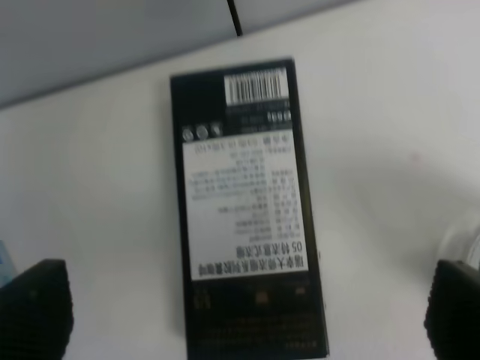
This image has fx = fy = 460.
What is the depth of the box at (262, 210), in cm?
22.3
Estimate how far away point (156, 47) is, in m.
0.268
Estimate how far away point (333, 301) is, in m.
0.243
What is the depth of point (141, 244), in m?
0.258
